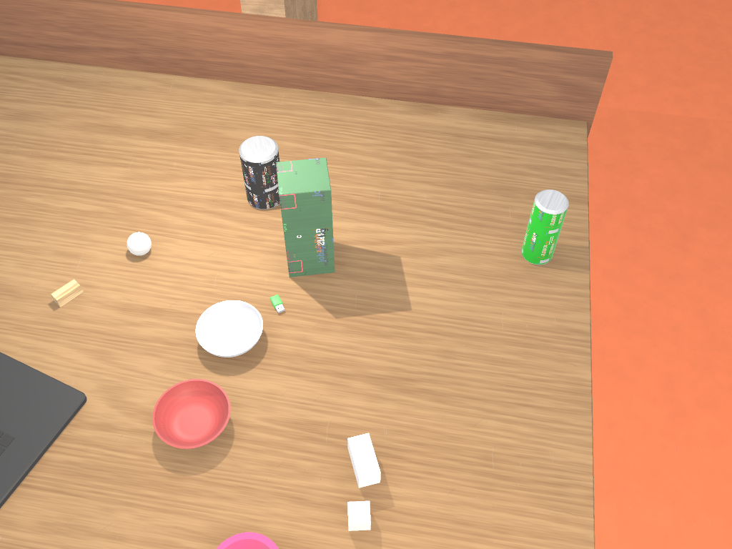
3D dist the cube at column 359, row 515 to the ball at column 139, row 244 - 0.587 m
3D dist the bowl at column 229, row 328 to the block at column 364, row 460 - 0.317 m
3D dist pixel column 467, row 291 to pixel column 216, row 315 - 0.409 m
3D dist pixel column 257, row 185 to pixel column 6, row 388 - 0.506 m
